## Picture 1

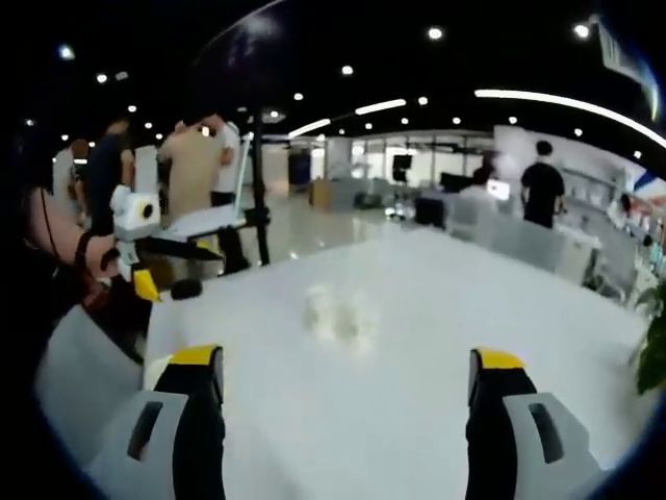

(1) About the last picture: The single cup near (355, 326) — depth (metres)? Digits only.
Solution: 0.33
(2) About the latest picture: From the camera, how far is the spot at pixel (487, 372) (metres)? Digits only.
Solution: 0.07
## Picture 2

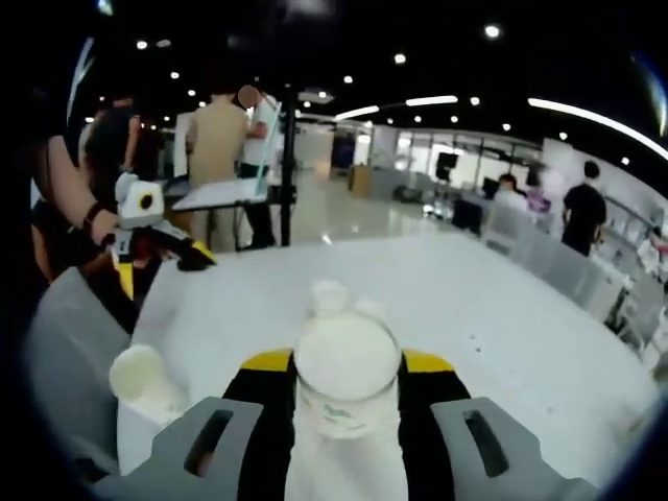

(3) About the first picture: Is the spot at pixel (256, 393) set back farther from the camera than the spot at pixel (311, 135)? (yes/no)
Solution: No
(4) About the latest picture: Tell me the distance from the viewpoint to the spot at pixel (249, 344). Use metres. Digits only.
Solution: 0.30
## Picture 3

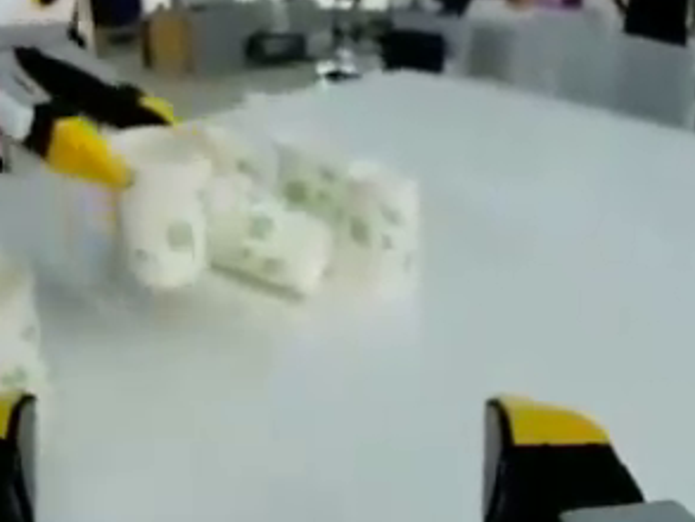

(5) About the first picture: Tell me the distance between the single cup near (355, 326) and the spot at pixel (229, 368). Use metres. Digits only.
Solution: 0.22
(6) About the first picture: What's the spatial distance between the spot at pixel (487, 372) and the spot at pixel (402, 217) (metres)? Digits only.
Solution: 5.11
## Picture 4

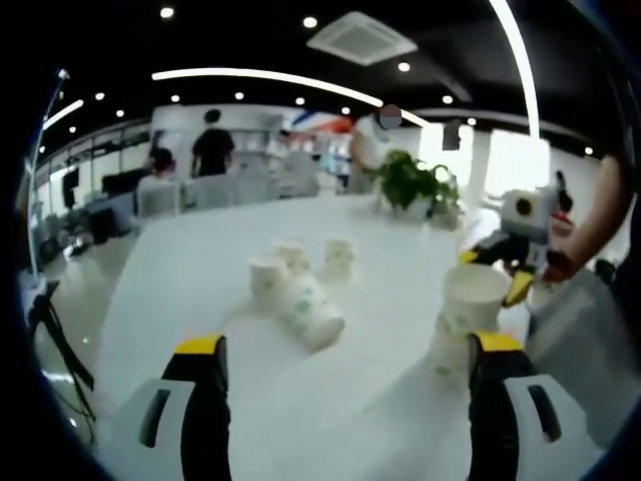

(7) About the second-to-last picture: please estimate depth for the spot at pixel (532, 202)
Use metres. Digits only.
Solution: 0.52
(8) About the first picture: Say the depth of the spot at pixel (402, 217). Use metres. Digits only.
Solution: 4.95
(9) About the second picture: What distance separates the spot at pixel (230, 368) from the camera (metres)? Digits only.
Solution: 0.25
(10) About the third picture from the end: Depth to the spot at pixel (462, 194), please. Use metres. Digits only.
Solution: 4.18
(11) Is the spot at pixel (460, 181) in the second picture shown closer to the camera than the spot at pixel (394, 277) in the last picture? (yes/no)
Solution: No
